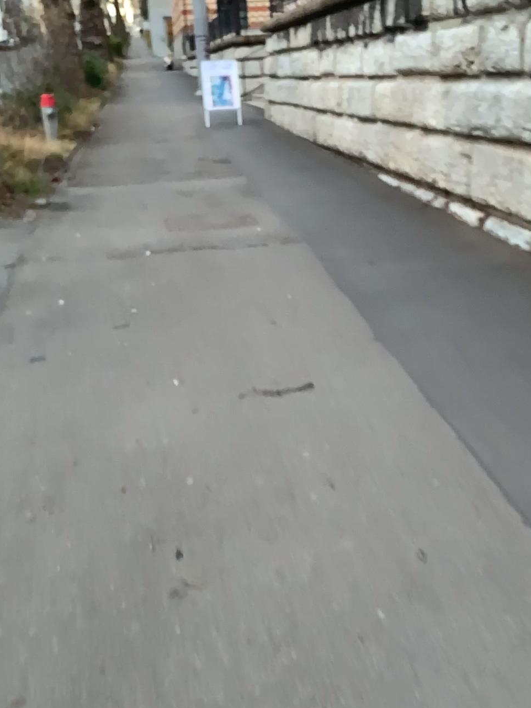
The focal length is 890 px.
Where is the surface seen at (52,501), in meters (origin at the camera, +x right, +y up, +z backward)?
(-0.71, -0.49, -3.03)

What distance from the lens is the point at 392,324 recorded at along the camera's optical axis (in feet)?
14.8

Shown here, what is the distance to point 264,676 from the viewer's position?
85.6 inches

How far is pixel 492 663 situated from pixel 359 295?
3.02 metres

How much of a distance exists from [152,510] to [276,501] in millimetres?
402

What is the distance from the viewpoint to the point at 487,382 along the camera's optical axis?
375cm

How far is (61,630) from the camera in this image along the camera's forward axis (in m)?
2.39

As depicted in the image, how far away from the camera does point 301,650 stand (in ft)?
7.39

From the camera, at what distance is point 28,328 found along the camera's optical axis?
4.79 meters

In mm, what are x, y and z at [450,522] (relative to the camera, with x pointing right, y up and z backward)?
(562, -511, -2752)

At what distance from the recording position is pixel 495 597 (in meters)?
2.39

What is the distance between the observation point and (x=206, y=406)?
3.68m

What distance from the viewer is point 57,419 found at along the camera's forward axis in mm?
3679

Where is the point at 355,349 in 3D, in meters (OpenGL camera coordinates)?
(0.42, 0.02, -4.21)
